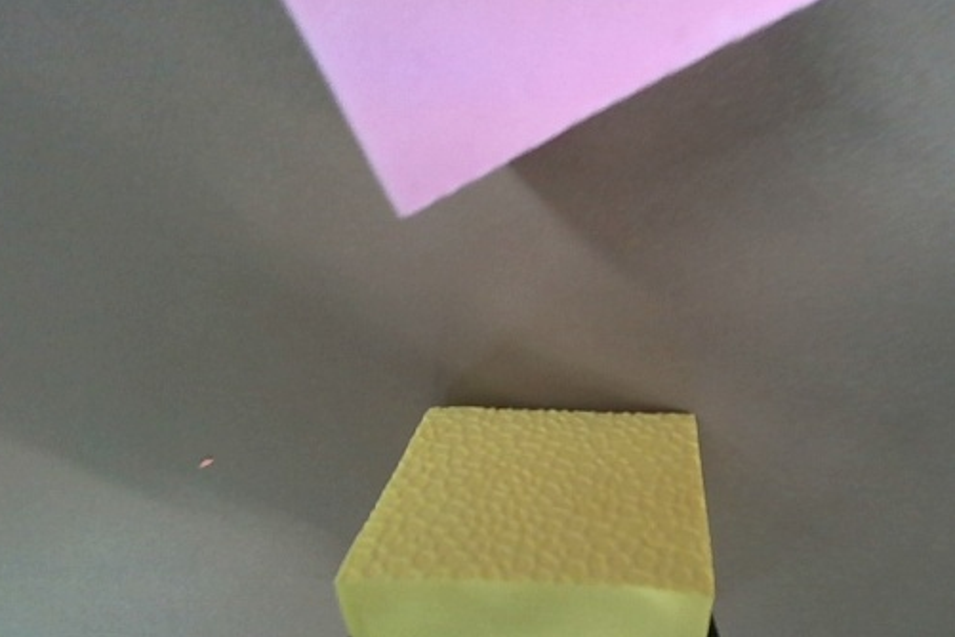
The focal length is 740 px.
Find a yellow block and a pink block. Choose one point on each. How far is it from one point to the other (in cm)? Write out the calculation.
Yellow block: pixel (527, 580), depth ≈ 11.8 cm
Pink block: pixel (471, 29), depth ≈ 8.5 cm
Difference across the image ≈ 7.3 cm
Depth difference = 11.8 - 8.5 = 3.3 cm
Total distance = √(difference across the image² + depth difference²) = √(7.3² + 3.3²) = 8.0 cm
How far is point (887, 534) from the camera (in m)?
0.176
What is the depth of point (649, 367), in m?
0.164
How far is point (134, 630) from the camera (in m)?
0.213
